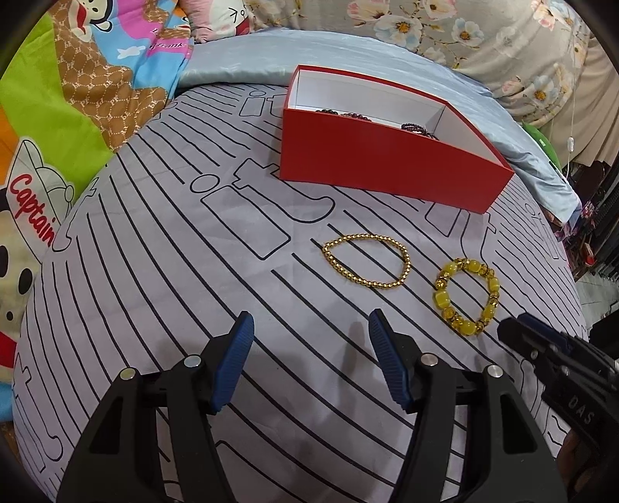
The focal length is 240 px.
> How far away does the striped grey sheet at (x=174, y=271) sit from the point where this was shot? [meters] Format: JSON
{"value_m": 0.137}
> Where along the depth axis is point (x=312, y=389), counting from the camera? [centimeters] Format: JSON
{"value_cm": 11.2}
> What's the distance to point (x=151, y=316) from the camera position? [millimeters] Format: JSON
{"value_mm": 118}
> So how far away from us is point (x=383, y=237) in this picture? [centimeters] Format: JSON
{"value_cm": 16.9}
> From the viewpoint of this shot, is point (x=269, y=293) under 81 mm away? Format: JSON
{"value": false}
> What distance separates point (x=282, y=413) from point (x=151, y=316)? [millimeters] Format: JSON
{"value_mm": 95}
